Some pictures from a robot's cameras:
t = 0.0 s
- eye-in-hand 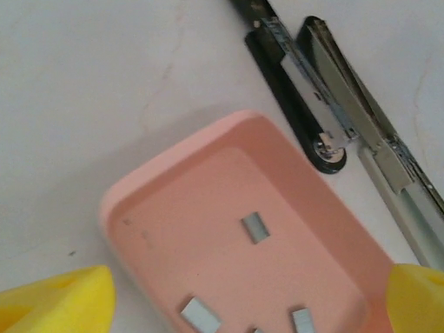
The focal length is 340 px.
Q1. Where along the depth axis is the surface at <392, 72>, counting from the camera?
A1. 36.4 cm

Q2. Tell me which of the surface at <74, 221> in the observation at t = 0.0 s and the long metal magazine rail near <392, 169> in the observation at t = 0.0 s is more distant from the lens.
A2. the long metal magazine rail near <392, 169> in the observation at t = 0.0 s

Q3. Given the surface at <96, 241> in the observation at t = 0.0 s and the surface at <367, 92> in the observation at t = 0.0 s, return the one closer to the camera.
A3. the surface at <96, 241> in the observation at t = 0.0 s

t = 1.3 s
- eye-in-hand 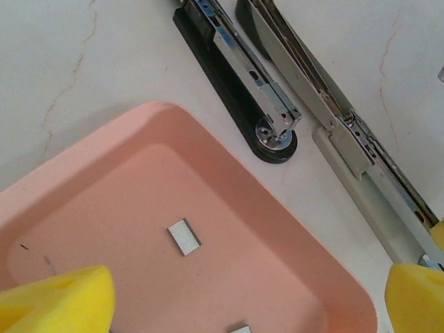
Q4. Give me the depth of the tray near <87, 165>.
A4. 19.5 cm

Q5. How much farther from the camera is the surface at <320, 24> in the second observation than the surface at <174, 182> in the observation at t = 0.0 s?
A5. 7.8 cm

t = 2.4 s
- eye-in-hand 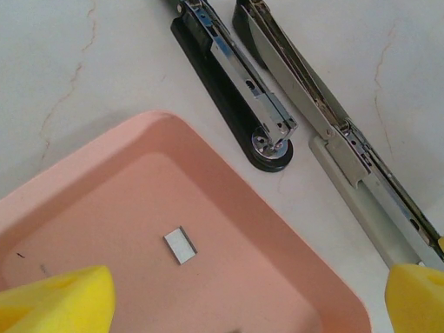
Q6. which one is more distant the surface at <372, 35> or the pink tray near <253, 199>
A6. the surface at <372, 35>

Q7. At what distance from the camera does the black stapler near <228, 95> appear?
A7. 25.9 cm

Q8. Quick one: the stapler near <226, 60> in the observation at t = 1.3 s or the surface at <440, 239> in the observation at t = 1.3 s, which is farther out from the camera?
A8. the stapler near <226, 60> in the observation at t = 1.3 s

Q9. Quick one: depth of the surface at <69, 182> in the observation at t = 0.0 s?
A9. 22.7 cm

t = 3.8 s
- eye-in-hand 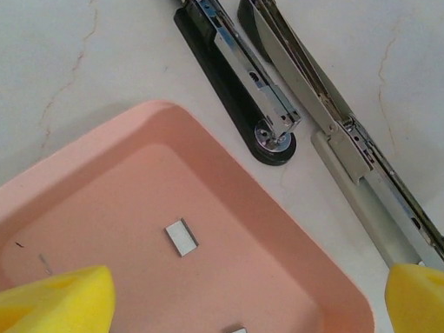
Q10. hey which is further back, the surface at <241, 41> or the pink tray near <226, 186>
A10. the surface at <241, 41>

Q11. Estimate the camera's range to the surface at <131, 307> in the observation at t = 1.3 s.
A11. 19.5 cm

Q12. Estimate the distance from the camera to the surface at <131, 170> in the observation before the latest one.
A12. 22.8 cm

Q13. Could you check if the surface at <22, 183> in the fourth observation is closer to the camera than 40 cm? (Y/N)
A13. Y

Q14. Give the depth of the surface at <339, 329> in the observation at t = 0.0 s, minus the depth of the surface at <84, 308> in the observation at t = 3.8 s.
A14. 14.9 cm

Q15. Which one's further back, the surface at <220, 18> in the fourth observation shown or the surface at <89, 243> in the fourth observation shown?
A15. the surface at <220, 18> in the fourth observation shown

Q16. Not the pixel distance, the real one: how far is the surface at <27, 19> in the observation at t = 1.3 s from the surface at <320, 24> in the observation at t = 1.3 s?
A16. 24.8 cm

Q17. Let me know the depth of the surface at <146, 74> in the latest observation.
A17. 25.5 cm

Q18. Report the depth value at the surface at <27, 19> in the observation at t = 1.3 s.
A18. 25.4 cm

